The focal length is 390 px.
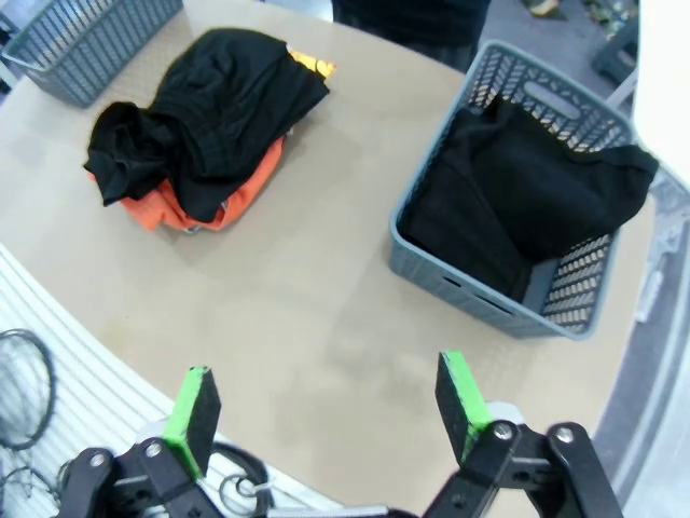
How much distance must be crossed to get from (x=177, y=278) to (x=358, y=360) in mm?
241

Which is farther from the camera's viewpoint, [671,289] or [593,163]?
[671,289]

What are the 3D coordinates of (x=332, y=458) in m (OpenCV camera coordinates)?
(-0.014, 0.212, 0.406)

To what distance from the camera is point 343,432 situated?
414 millimetres

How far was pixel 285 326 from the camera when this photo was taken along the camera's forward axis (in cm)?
44.3

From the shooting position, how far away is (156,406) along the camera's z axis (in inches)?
21.45

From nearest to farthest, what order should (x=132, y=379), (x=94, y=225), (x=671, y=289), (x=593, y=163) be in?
1. (x=593, y=163)
2. (x=94, y=225)
3. (x=132, y=379)
4. (x=671, y=289)

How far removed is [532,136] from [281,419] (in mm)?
431

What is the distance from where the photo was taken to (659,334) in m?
1.315

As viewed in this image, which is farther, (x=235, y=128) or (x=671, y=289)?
(x=671, y=289)

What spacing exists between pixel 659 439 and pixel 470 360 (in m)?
1.491

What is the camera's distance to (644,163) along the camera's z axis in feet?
1.060

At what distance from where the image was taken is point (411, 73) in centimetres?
53.3

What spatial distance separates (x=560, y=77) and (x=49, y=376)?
917mm

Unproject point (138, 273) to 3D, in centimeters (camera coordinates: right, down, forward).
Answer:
(-26.5, 0.6, 45.7)

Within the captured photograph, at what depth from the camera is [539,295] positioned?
45.0 centimetres

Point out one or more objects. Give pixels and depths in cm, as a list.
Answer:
- black garment (528,194): 35.6 cm

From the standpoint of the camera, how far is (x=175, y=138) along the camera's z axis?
0.404 meters
